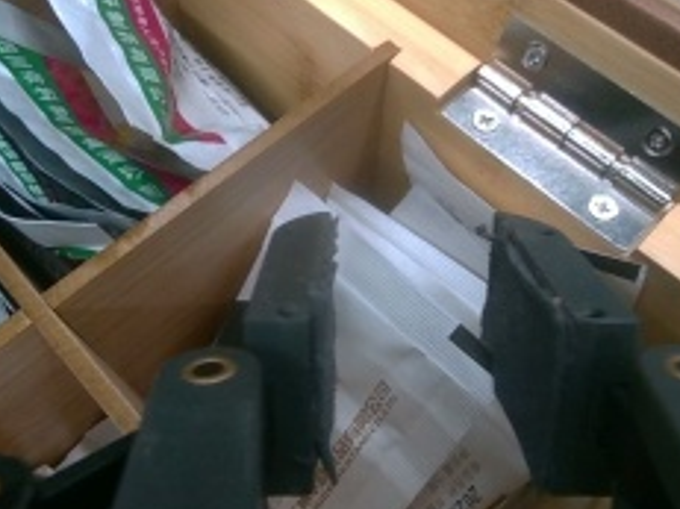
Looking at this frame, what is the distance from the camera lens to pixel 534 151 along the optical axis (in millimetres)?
104

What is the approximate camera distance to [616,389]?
2.69 inches

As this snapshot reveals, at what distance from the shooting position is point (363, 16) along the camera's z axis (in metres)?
0.115

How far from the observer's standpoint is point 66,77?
118 mm

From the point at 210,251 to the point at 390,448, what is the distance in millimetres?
45

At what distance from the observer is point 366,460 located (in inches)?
4.44

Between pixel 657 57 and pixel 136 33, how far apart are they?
0.292 feet

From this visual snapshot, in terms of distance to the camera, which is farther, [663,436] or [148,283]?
[148,283]

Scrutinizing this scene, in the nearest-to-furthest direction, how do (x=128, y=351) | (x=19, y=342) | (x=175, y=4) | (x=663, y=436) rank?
1. (x=663, y=436)
2. (x=19, y=342)
3. (x=128, y=351)
4. (x=175, y=4)

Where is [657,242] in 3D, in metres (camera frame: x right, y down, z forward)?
(0.048, -0.002, 0.095)

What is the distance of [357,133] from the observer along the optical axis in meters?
0.119

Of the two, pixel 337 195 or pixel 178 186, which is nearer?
pixel 178 186

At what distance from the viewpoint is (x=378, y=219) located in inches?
4.87

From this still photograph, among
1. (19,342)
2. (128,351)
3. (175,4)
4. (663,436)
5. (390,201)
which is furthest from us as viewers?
(175,4)

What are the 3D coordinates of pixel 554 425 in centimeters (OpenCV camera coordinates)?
(2.3, 1.8, 7.0)

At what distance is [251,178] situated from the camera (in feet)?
0.338

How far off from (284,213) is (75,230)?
0.038 m

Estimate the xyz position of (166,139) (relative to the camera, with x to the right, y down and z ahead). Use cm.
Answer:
(-2.8, -1.9, 10.3)

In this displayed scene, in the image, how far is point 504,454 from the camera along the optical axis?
0.104 meters

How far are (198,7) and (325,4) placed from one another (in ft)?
0.148

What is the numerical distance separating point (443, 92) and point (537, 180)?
2.2cm

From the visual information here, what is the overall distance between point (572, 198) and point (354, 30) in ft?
0.158
